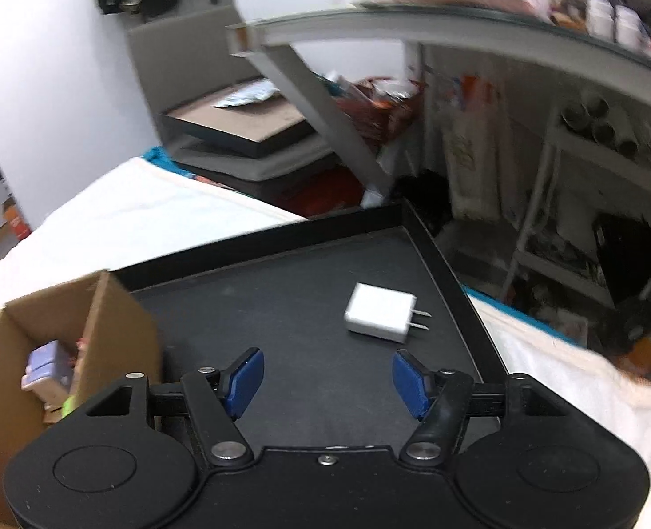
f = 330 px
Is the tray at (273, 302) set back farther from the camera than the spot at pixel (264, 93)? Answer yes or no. no
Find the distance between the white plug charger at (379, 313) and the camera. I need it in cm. About 23.9 cm from the camera.
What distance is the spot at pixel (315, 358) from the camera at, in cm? Its depth is about 24.2 cm.
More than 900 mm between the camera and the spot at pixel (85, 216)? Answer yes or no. no
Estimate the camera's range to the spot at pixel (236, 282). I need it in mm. It's roughly 306 mm from the lens.
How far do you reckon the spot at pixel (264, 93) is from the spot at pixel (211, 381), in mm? Around 730 mm, point to point.
